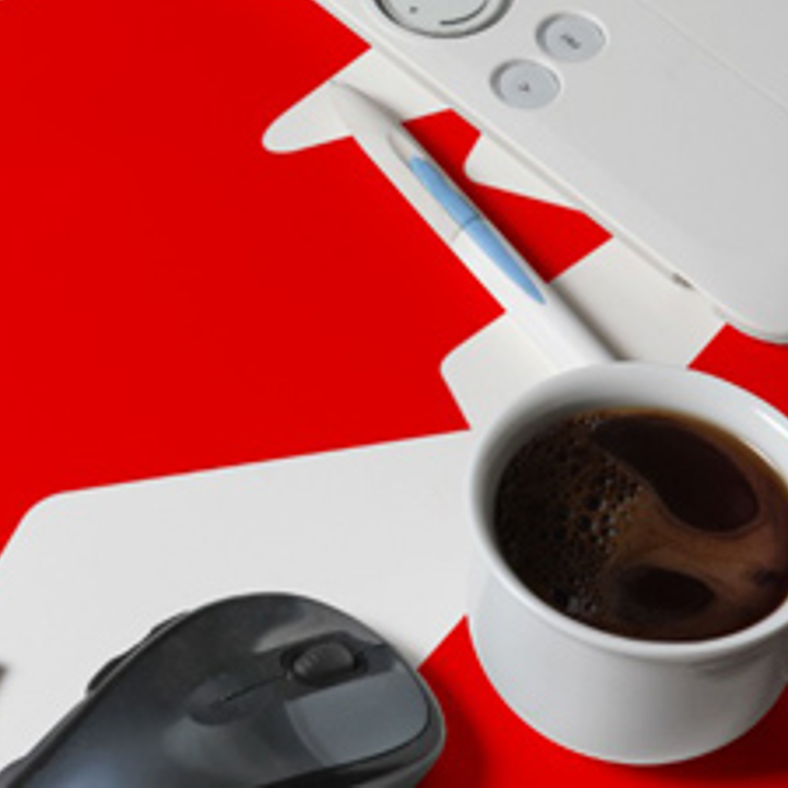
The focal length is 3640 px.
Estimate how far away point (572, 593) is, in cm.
82.9
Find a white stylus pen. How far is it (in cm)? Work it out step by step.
Position in the image: (467, 232)
Edges: (330, 82), (590, 362)
Apparent size = sqrt((590 - 330)^2 + (362 - 82)^2) = 382 px
Actual size ≈ 9.9 cm
Distance = focal length * actual size / apparent size = 3640 * 9.9 / 382 = 94.3 cm
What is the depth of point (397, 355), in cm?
93.2
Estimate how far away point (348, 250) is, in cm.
95.3
